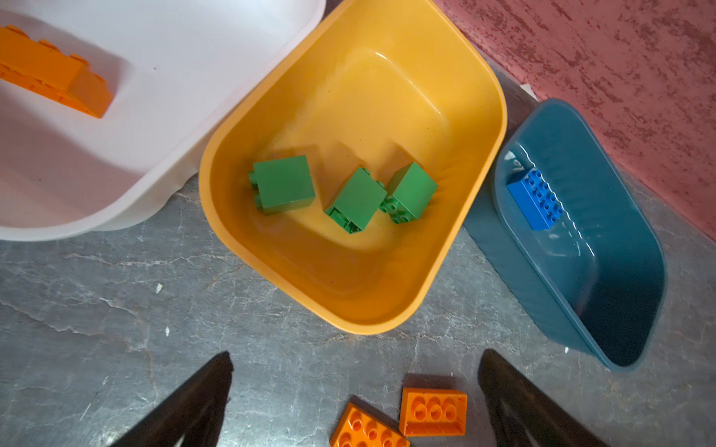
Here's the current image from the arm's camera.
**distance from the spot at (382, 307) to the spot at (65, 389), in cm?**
around 20.6 centimeters

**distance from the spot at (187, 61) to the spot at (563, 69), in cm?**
around 43.4 centimeters

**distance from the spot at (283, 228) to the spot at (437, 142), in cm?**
around 18.4 centimeters

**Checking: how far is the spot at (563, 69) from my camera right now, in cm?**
around 33.1 centimeters

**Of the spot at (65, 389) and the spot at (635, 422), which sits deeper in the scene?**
the spot at (635, 422)

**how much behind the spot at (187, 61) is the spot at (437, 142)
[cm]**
around 7.4 centimeters

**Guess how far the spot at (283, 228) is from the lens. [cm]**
around 20.9 centimeters

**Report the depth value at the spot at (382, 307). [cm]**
around 18.2 centimeters

